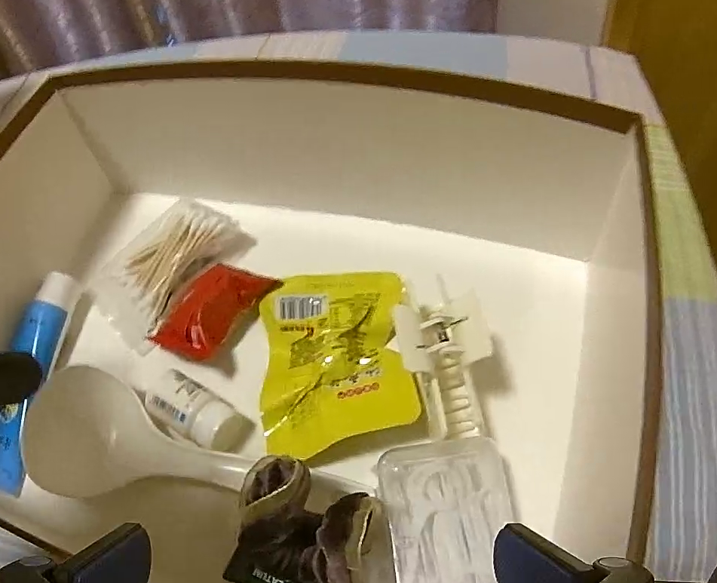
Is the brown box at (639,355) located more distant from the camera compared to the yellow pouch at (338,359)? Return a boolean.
false
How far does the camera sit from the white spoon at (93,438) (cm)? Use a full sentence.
Seen from the camera, the white spoon at (93,438) lies at a depth of 26.6 cm.
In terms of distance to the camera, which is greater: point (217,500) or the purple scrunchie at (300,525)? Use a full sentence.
Between point (217,500) and the purple scrunchie at (300,525), the greater distance from the camera belongs to point (217,500).
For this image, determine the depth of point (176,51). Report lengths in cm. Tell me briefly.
Point (176,51) appears at a camera distance of 51.3 cm.
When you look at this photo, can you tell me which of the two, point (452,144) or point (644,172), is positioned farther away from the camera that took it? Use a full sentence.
Checking point (452,144) against point (644,172), the farther from the camera turns out to be point (452,144).
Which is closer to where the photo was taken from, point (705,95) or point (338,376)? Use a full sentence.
The nearer to the camera, of point (705,95) and point (338,376), is point (338,376).
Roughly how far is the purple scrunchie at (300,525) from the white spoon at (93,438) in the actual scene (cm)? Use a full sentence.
The distance separating the purple scrunchie at (300,525) and the white spoon at (93,438) is roughly 12.7 cm.
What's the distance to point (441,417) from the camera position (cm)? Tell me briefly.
Point (441,417) appears at a camera distance of 24.8 cm.
